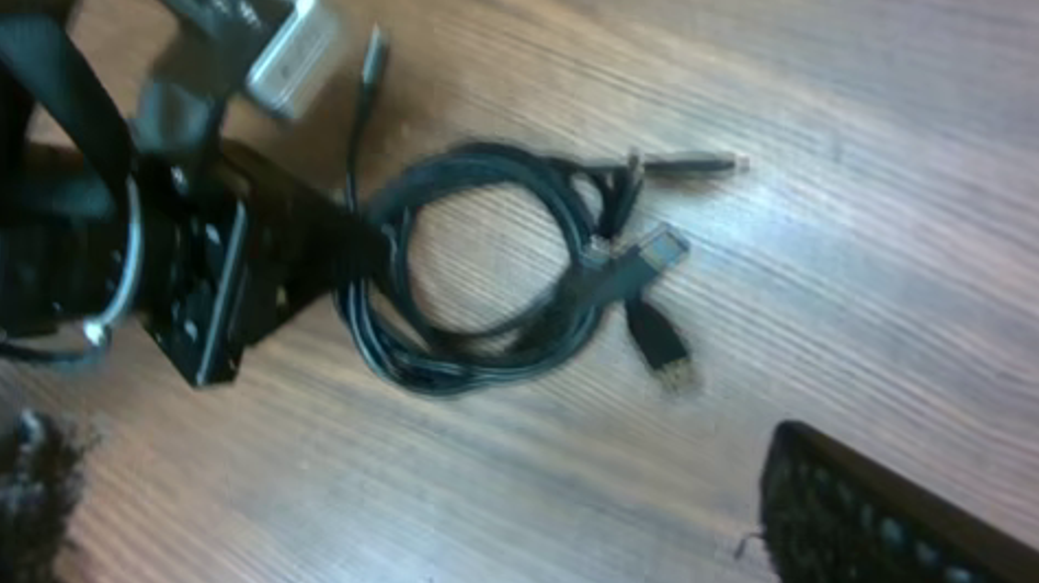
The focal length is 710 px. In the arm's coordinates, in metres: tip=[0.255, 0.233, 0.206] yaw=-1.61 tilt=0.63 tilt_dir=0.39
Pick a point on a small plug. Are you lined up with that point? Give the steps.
Small plug: pixel (656, 336)
Spot straight below the gripper: (577, 342)
Error right in the picture ~ 0.032 m
Error up in the picture ~ 0.003 m
Picture right, in the arm's axes = (cos(yaw), sin(yaw)) = (cos(-1.61), sin(-1.61)) = (-0.039, -0.999)
Picture up, in the arm's axes = (-sin(yaw), cos(yaw)) = (0.999, -0.039)
Move = error right * picture right + error up * picture up = 0.032 * (-0.039, -0.999) + 0.003 * (0.999, -0.039) = (0.002, -0.032) m
New position = tip + move = (0.255, 0.233) + (0.002, -0.032) = (0.257, 0.201) m
Length of the move = sqrt(0.002**2 + (-0.032)**2) = 0.032 m
Lined up (within 0.02 m)? 0.032 >= 0.02, so no
